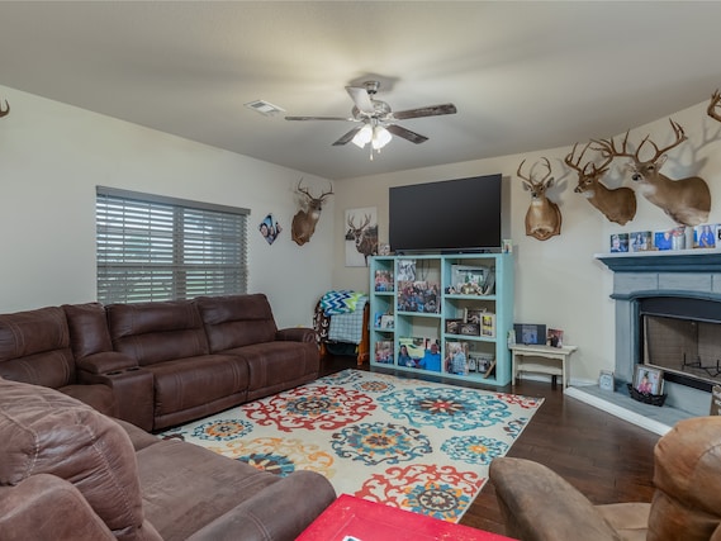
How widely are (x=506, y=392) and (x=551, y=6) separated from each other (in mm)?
3332

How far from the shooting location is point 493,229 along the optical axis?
462 centimetres

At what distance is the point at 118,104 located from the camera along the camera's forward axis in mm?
3316

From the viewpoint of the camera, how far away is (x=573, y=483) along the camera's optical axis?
7.82 ft

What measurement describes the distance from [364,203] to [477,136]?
7.14ft

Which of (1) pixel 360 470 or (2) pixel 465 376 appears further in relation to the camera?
(2) pixel 465 376

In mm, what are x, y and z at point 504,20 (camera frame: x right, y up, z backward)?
(765, 1323, -2206)

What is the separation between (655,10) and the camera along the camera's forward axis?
213 cm

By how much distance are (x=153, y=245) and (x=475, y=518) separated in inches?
140

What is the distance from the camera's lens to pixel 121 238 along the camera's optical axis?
3.76 metres

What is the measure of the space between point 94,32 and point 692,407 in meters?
4.94

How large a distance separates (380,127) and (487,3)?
1157mm

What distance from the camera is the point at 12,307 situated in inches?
121

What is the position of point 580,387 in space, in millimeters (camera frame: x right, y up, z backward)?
(2178, -1153, -4125)

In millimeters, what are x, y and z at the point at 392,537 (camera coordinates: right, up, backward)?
(73, -620, -961)

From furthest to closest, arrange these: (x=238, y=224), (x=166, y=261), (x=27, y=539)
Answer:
1. (x=238, y=224)
2. (x=166, y=261)
3. (x=27, y=539)

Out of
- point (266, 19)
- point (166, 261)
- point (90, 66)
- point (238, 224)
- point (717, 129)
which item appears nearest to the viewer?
point (266, 19)

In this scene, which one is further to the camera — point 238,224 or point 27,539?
point 238,224

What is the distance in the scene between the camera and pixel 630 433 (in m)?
3.13

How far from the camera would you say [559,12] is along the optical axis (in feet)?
6.99

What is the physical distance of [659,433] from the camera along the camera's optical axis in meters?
3.08

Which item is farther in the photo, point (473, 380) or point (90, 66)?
point (473, 380)

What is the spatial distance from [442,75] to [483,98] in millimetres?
561
